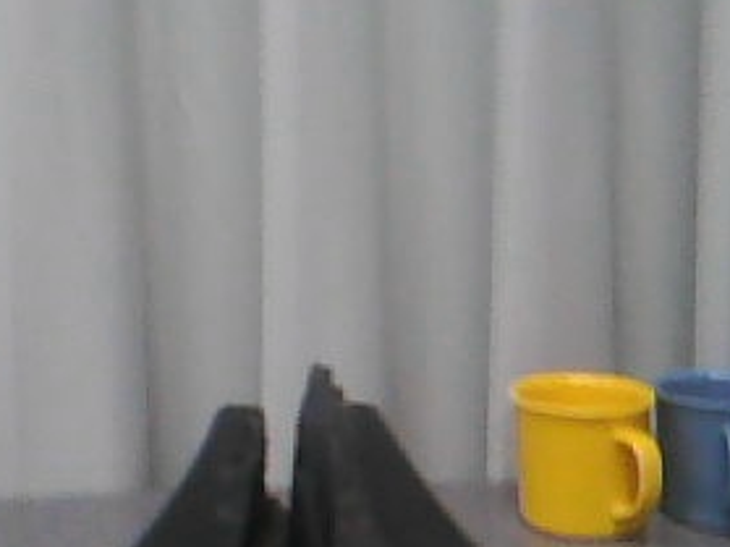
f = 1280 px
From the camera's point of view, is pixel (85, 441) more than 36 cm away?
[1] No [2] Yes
2
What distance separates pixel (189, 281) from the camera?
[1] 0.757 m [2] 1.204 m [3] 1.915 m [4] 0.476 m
1
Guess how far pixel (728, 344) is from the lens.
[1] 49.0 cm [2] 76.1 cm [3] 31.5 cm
2
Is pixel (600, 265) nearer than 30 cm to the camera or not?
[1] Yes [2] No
2
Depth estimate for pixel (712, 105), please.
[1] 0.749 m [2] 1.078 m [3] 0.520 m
1
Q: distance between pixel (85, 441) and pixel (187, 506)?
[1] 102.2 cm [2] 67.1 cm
2
